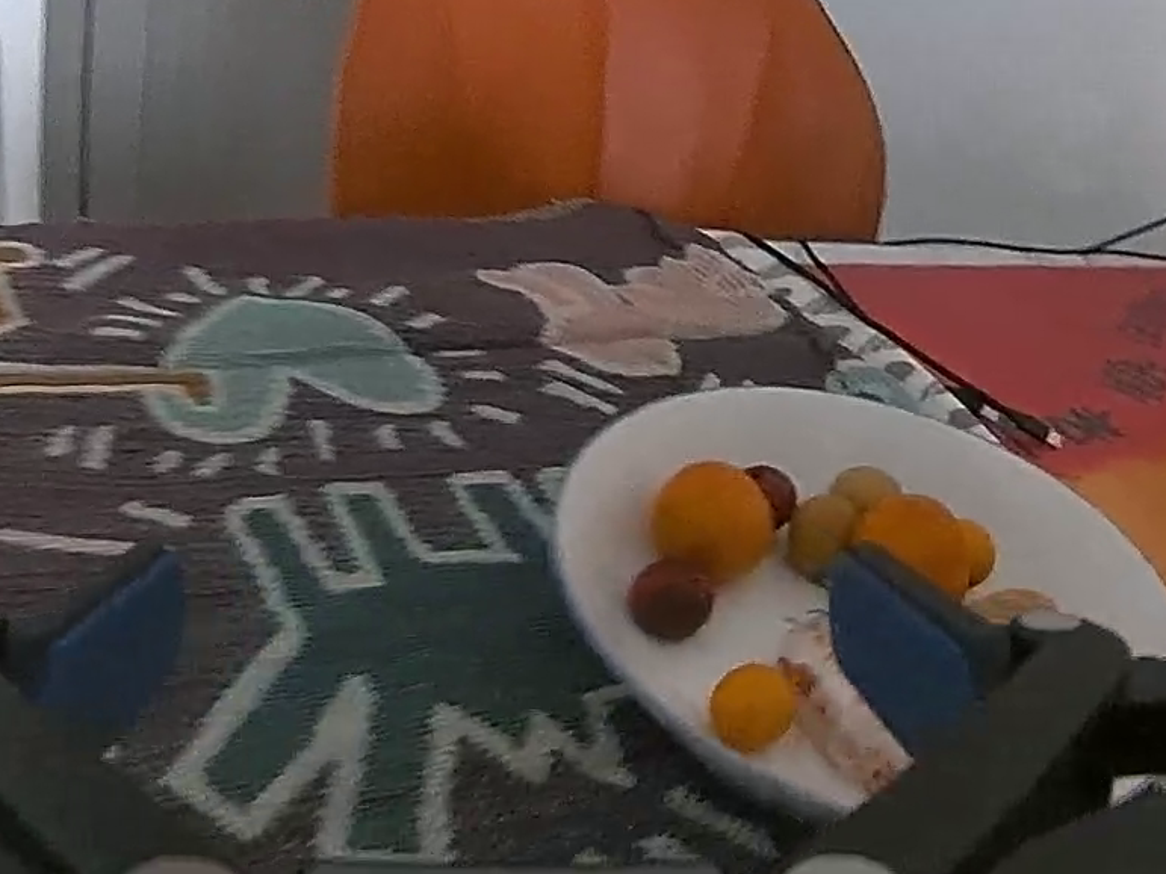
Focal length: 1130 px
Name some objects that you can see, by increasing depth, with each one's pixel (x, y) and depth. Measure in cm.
- orange fruit: [752, 706], 27.2 cm
- dark red fruit: [670, 601], 31.4 cm
- orange fruit: [921, 534], 33.1 cm
- orange fruit: [714, 517], 33.6 cm

